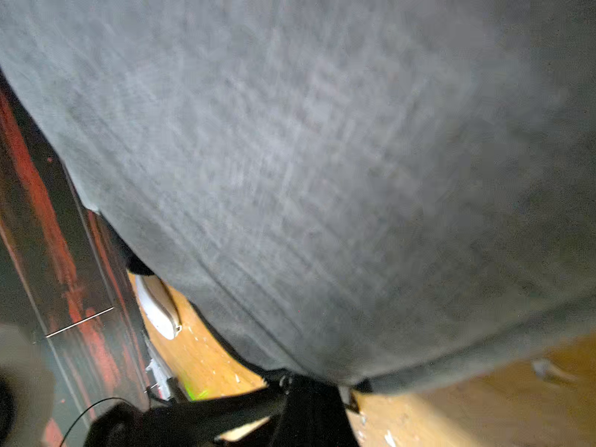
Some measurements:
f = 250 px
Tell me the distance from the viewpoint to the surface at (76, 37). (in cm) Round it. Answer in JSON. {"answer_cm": 8}
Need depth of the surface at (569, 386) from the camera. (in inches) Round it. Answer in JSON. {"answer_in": 2}
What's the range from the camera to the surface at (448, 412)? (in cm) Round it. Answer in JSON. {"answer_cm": 8}
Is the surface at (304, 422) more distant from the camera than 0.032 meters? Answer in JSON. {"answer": true}
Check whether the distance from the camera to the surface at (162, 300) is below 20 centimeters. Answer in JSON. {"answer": false}
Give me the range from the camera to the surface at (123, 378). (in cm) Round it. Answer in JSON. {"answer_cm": 64}
